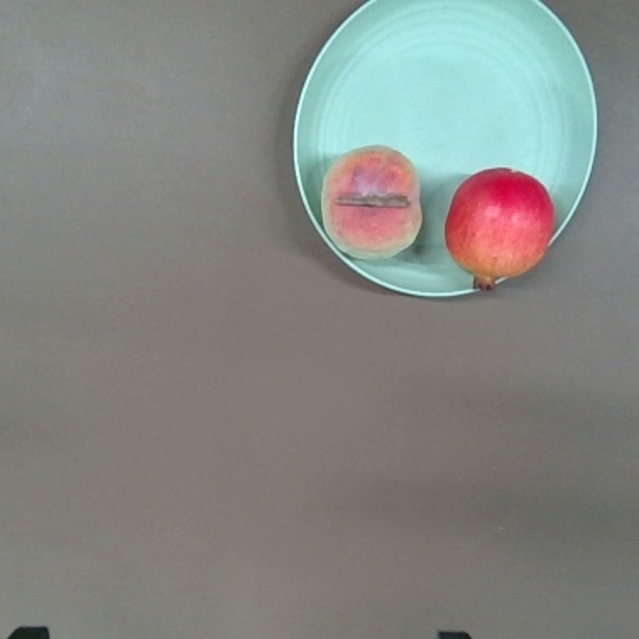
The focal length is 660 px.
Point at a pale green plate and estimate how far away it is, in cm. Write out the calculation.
Position in the image: (469, 85)
Edges: (294, 148), (594, 148)
Apparent size = 594 - 294 = 300 px
Physical size: about 22.7 cm
Distance from the camera = focal length * physical size / apparent size = 660 * 22.7 / 300 = 49.9 cm
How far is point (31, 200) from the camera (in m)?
0.532
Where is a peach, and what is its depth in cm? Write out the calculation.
Position in the image: (372, 212)
Edges: (371, 146), (371, 257)
Apparent size = 257 - 146 = 111 px
Physical size: about 7.9 cm
Distance from the camera = focal length * physical size / apparent size = 660 * 7.9 / 111 = 47.0 cm
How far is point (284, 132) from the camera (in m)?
0.512
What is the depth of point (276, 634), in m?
0.645
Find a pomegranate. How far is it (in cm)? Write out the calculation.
Position in the image: (499, 223)
Edges: (448, 249), (550, 198)
Apparent size = sqrt((550 - 448)^2 + (249 - 198)^2) = 114 px
Physical size: about 7.8 cm
Distance from the camera = focal length * physical size / apparent size = 660 * 7.8 / 114 = 45.2 cm
